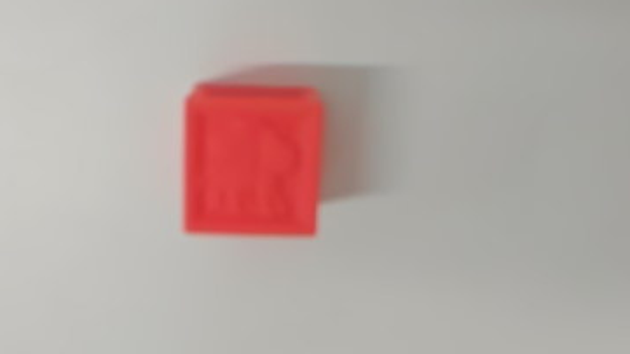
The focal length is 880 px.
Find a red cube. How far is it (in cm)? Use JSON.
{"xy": [253, 138], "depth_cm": 34.2}
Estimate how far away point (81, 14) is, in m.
0.381
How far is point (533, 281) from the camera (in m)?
0.413
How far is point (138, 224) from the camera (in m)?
0.406
